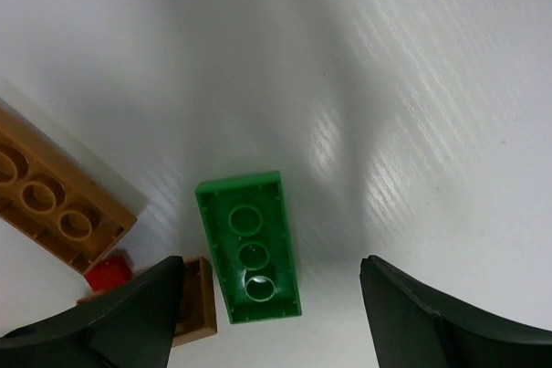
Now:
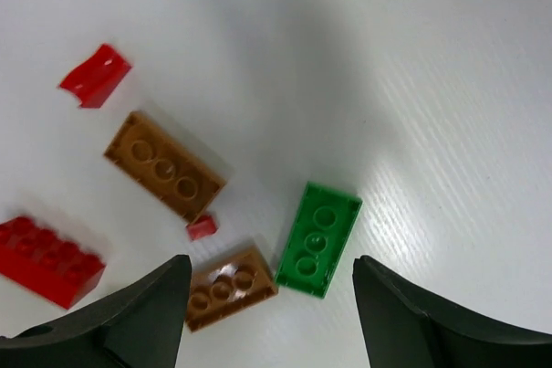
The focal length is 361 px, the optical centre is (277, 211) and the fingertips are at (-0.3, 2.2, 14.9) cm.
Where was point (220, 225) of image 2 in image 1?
[136, 266]
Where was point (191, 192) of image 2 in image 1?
[81, 231]
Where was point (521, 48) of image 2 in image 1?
out of view
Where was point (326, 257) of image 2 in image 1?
[280, 267]
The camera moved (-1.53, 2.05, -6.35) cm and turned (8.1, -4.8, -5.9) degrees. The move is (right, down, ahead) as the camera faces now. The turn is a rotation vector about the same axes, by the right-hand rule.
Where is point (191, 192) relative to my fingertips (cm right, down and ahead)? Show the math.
Match in image 1: (81, 231)
Lens distortion: small
Corrected for the turn = (81, 231) rotated by (-8.1, 4.8, 5.9) degrees = (113, 263)
Shift in x = 113 − 191 = -78 px
Pixels from centre = 113 − 277 = -164 px
Depth = (focal length × move right − pixels from centre × move ahead) / shift = (361 × (-1.53) − (-164) × (-6.35)) / (-78) = (-552.33 − 1041.4) / (-78) = -1593.73 / (-78) = 20.4 cm
Right of the camera = (x − centre x) × depth / focal length = (191 − 277) × 20.4 / 361 = -4.9 cm
Down from the camera = (y − centre y) × depth / focal length = (192 − 211) × 20.4 / 361 = -1.1 cm
From the fingertips = (right, down, depth) − fingertips = (-4.9, -1.1, 20.4) − (-0.3, 2.2, 14.9) = (-4.6, -3.3, 5.5) cm
Would the fingertips close on that exact spot? no
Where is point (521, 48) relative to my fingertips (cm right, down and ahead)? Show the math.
Match in image 1: out of view, so can't triangulate
Depth ≈ 17.7 cm
Right of the camera ≈ 12.2 cm
Down from the camera ≈ -8.1 cm
From the fingertips = (right, down, depth) − fingertips = (12.2, -8.1, 17.7) − (-0.3, 2.2, 14.9) = (12.5, -10.3, 2.8) cm
Would the fingertips close on that exact spot? no
